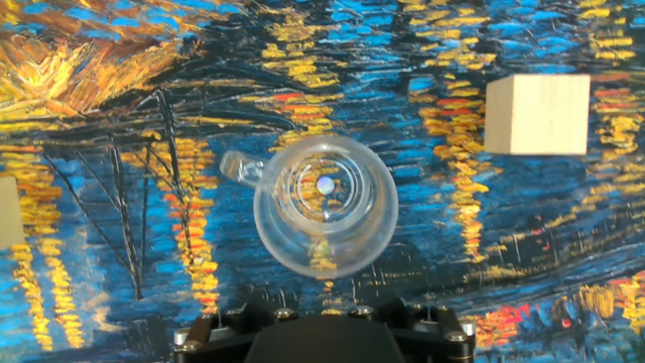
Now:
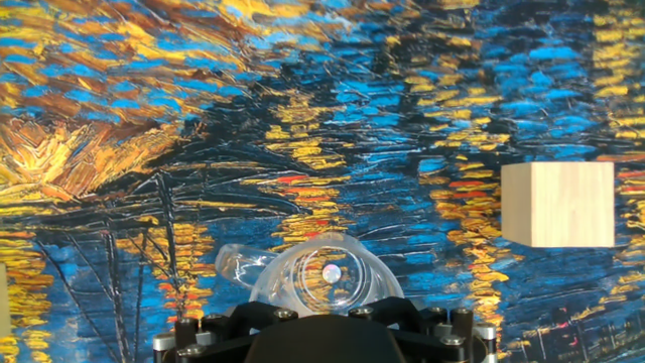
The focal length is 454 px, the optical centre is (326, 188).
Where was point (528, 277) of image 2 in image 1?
[507, 189]
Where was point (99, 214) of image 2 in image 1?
[103, 129]
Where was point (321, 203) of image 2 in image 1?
[316, 120]
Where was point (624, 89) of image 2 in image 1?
[606, 11]
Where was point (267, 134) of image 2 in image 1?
[263, 52]
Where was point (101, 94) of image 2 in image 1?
[101, 12]
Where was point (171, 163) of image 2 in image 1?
[171, 81]
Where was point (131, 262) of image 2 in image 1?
[136, 175]
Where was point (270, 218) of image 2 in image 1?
[267, 134]
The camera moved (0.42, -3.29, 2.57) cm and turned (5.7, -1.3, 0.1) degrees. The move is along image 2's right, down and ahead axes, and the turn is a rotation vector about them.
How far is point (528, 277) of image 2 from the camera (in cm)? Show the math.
In image 1: (507, 189)
Lens distortion: small
Corrected for the turn = (507, 189) rotated by (-5.7, 1.3, -0.1) degrees = (520, 234)
Shift in y = 234 - 277 = -43 px
Pixels from centre = 234 - 188 = 46 px
Depth = (focal length * move down - pixels from centre * move ahead) / shift = (454 * (-3.29) - 46 * 2.57) / (-43) = (-1493.66 - 118.22) / (-43) = -1611.88 / (-43) = 37.5 cm
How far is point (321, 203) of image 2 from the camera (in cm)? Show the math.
In image 1: (316, 120)
Lens distortion: small
Corrected for the turn = (316, 120) rotated by (-5.7, 1.3, -0.1) degrees = (326, 166)
Shift in y = 166 - 203 = -37 px
Pixels from centre = 166 - 188 = -22 px
Depth = (focal length * move down - pixels from centre * move ahead) / shift = (454 * (-3.29) - (-22) * 2.57) / (-37) = (-1493.66 - (-56.54)) / (-37) = -1437.12 / (-37) = 38.8 cm
